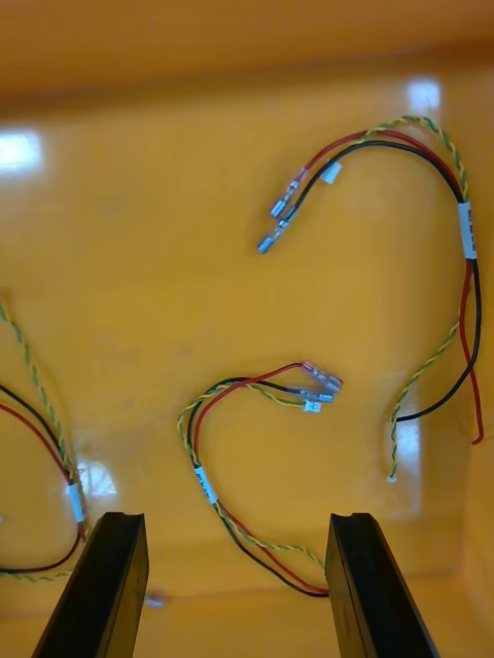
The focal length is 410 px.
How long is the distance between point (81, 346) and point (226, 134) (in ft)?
0.362

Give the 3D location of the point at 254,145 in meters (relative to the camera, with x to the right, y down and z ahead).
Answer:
(0.007, -0.072, 0.159)

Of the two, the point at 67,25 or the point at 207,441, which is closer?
the point at 67,25

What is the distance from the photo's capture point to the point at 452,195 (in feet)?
0.549

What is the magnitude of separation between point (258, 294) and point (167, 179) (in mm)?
61

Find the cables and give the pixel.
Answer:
[465,228]

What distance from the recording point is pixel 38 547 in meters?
0.221

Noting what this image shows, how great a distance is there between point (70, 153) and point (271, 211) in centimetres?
8.2

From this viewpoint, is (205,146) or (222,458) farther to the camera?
(222,458)

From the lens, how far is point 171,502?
21.3cm

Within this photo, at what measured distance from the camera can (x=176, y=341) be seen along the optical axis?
18.4 centimetres

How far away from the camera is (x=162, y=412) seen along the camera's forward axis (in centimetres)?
19.6

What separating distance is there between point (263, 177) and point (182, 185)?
33 mm

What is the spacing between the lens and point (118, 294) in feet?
0.579

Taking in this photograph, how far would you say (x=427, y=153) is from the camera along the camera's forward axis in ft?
0.527

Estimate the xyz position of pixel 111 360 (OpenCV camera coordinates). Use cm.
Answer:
(-5.8, 1.5, 18.6)

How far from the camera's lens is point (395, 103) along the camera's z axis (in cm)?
15.5

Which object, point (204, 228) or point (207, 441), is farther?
point (207, 441)
